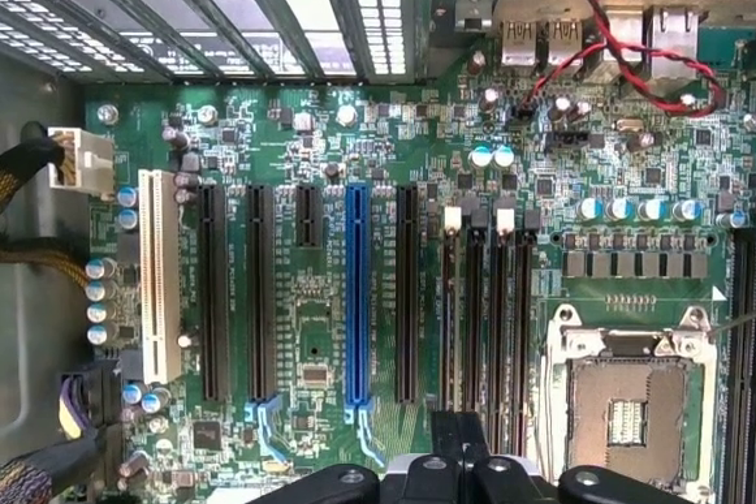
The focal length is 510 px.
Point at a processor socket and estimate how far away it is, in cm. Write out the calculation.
Position in the image: (627, 413)
Edges: (532, 402), (714, 405)
Size in the image = √((714 - 532)² + (405 - 402)²) = 182 px
Actual size ≈ 8.0 cm
Distance from the camera = focal length × actual size / size in the image = 510 × 8.0 / 182 = 22.4 cm
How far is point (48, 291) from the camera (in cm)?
20.3
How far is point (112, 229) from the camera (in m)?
0.218
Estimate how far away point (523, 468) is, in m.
0.118
